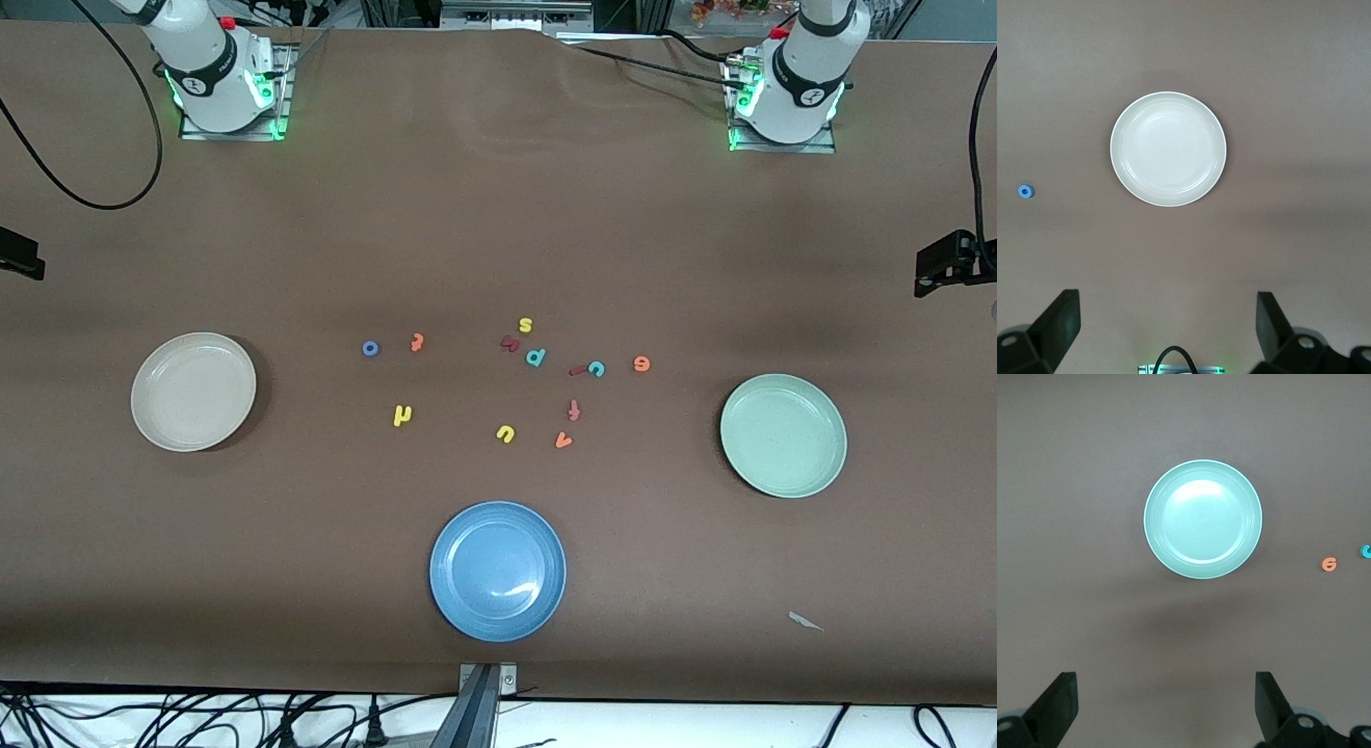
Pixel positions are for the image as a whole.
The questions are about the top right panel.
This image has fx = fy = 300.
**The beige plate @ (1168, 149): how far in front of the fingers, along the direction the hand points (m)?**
0.39 m

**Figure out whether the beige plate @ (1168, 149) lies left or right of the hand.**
left

